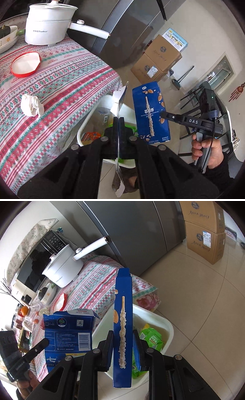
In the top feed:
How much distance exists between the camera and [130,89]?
937 millimetres

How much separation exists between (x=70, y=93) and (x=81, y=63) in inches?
5.59

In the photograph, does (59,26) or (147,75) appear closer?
(59,26)

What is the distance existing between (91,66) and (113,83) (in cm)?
10.6

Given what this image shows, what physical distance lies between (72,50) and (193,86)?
9.475ft

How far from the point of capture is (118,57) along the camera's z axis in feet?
2.547

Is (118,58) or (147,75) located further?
(147,75)

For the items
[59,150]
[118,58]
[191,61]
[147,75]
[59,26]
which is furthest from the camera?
[191,61]

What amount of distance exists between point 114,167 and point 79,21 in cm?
76.6

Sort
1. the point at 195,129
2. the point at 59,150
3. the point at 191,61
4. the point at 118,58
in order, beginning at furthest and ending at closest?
the point at 191,61, the point at 118,58, the point at 59,150, the point at 195,129

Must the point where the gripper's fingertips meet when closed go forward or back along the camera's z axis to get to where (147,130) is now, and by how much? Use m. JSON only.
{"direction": "forward", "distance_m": 0.111}

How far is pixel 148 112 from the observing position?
0.257 meters

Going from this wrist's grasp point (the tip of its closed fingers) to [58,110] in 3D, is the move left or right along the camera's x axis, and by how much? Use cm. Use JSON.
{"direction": "left", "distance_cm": 13.4}

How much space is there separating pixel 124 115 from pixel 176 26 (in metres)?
2.814

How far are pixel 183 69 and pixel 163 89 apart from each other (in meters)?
1.311

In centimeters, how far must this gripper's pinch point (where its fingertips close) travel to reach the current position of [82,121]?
14.9

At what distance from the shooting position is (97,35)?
37.5cm

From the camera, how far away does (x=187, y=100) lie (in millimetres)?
1985

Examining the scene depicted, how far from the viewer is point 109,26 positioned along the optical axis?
15.60 inches

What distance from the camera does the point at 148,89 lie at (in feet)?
0.916

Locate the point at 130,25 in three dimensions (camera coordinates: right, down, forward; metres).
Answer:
(0.080, -0.449, 0.465)

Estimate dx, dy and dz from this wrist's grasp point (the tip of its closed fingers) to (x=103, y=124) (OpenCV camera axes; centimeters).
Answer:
(-6.3, 8.1, 23.8)

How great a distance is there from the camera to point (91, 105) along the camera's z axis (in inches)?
9.35

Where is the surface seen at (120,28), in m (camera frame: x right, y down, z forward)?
(0.012, -0.384, 0.427)

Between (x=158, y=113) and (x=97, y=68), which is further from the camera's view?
(x=97, y=68)

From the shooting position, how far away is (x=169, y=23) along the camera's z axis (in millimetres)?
1725

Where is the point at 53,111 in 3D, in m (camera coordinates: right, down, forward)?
(-0.146, 0.034, 0.171)
